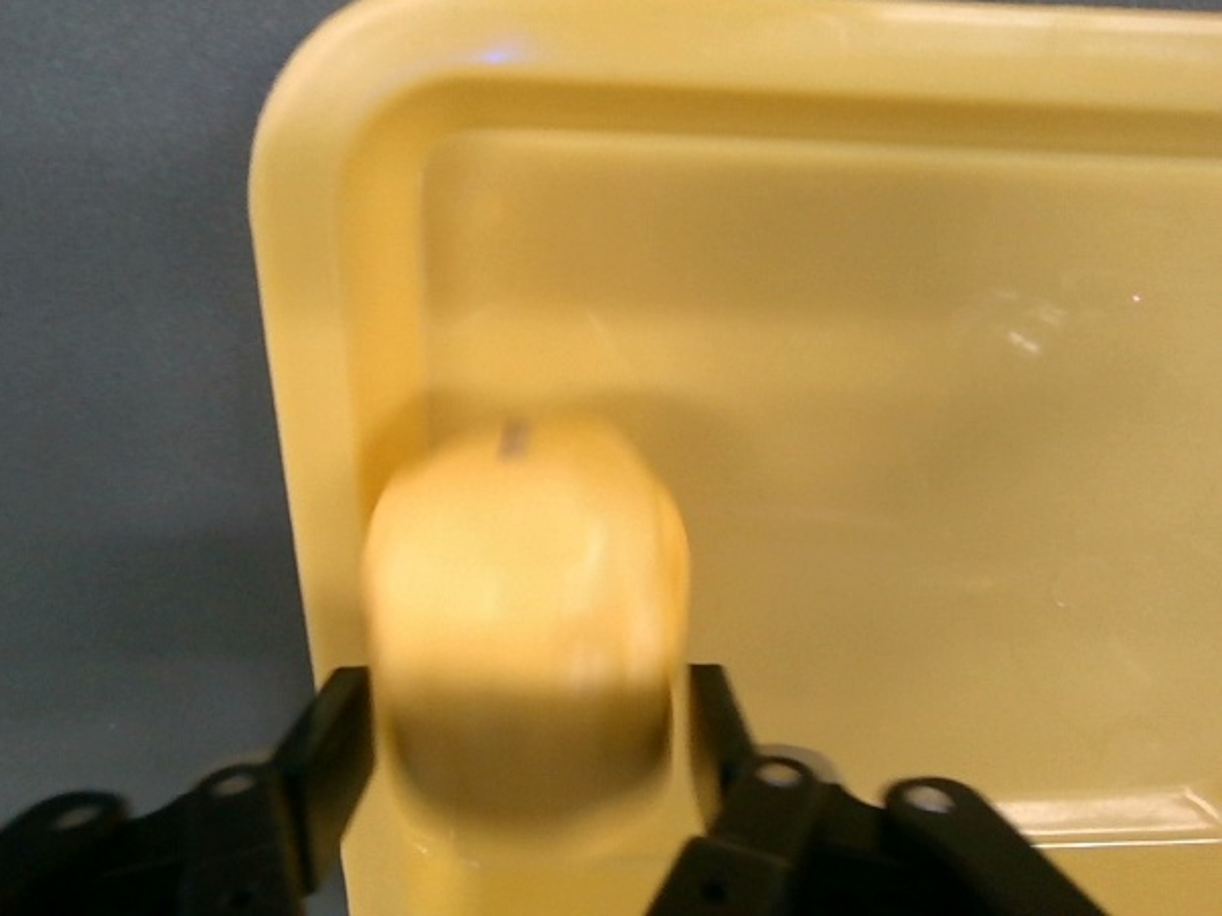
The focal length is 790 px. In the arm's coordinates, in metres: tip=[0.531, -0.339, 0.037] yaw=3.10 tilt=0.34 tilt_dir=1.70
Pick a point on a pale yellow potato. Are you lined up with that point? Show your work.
Pale yellow potato: pixel (527, 592)
Going straight down, the gripper lands at: (530, 735)
Offset right in the picture ≈ 0.002 m
Offset up in the picture ≈ 0.050 m
Picture right, in the arm's axes = (cos(yaw), sin(yaw)) = (cos(3.10), sin(3.10)) = (-0.999, 0.042)
Picture up, in the arm's axes = (-sin(yaw), cos(yaw)) = (-0.042, -0.999)
Move = offset right · picture right + offset up · picture up = 0.002 · (-0.999, 0.042) + 0.050 · (-0.042, -0.999) = (-0.004, -0.050) m
Target = tip + move = (0.531, -0.339) + (-0.004, -0.050) = (0.527, -0.389) m
Distance to move = √((-0.004)² + (-0.050)²) = 0.050 m
Lined up (within 0.02 m)? 0.050 ≥ 0.02, so no
